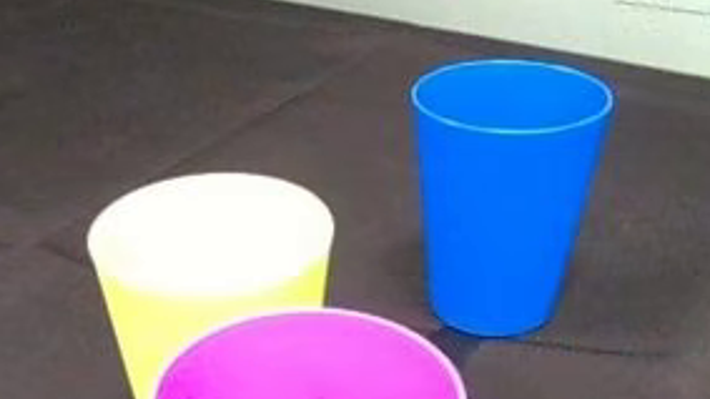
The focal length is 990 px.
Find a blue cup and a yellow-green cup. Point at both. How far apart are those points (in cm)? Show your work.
Blue cup: pixel (500, 247), depth ~ 32.4 cm
Yellow-green cup: pixel (199, 252), depth ~ 28.7 cm
Gap across the image ~ 9.8 cm
Depth gap = 32.4 - 28.7 = 3.7 cm
Straight-line distance = sqrt(gap across the image**2 + depth gap**2) = sqrt(9.8**2 + 3.7**2) = 10.5 cm
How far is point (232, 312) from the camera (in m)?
0.233
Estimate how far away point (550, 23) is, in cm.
84.7
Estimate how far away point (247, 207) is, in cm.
28.1
